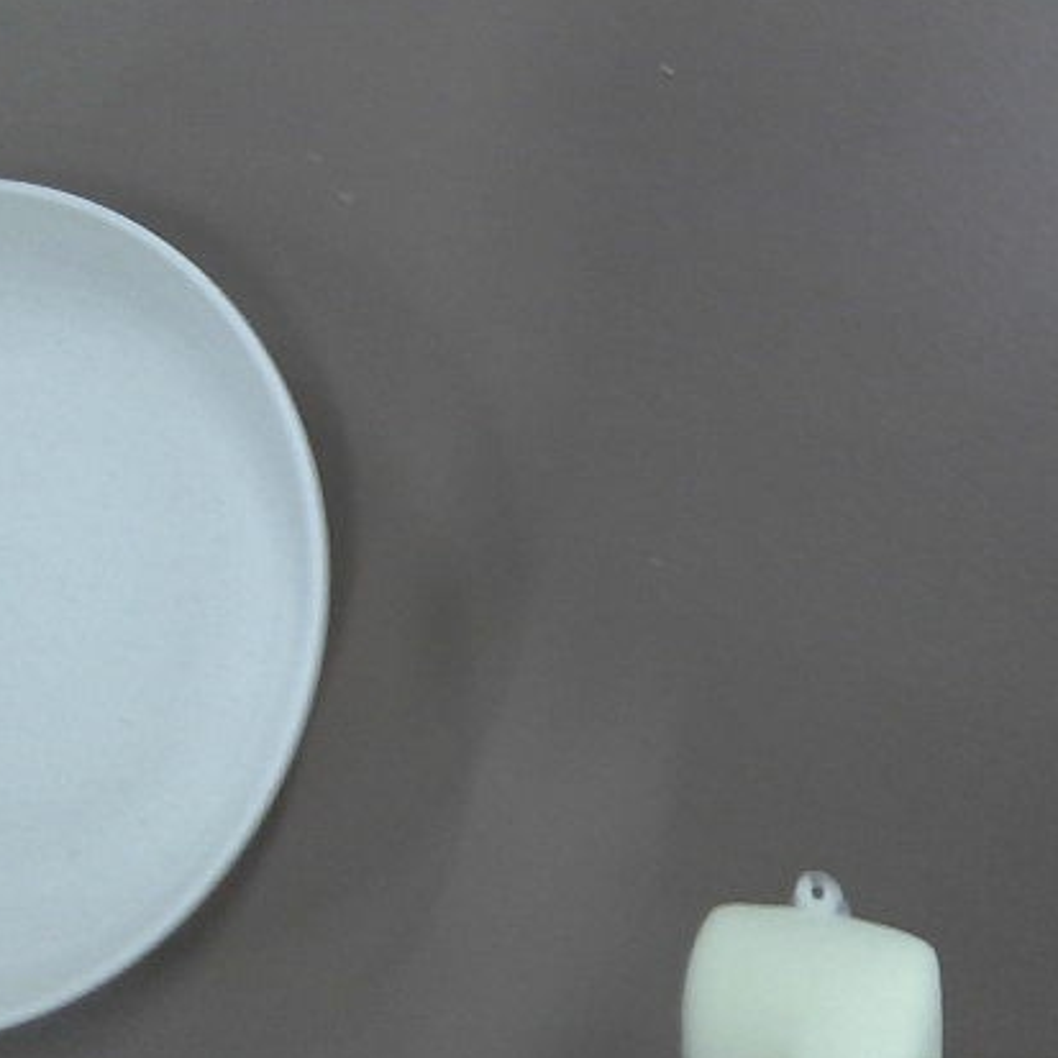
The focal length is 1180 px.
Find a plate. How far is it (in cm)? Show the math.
Position in the image: (101, 521)
Opposite edges: (102, 208), (102, 982)
Size in pixels = 982 - 208 = 774 px
True size ~ 18.2 cm
Depth = focal length * true size / size in pixels = 1180 * 18.2 / 774 = 27.7 cm
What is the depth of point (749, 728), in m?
0.28
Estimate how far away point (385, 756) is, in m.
0.29
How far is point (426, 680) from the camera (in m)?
0.29
